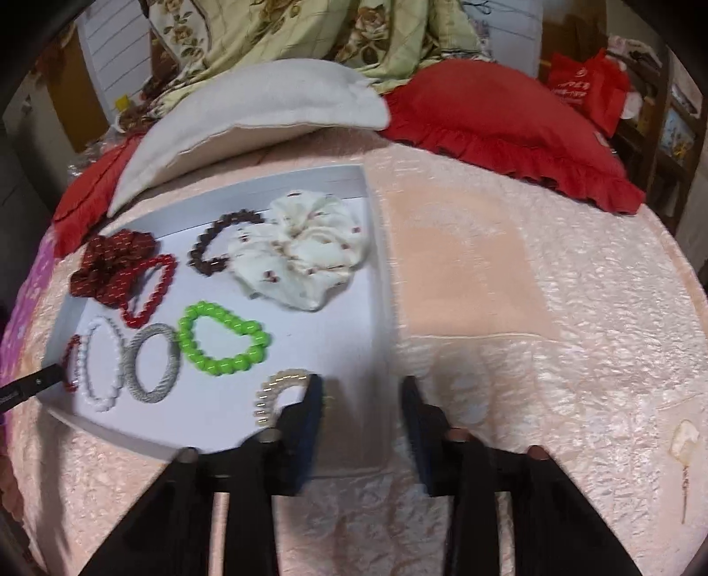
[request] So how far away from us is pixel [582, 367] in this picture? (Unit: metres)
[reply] about 0.126 meters
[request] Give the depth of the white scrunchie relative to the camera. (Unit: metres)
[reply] about 0.148 meters
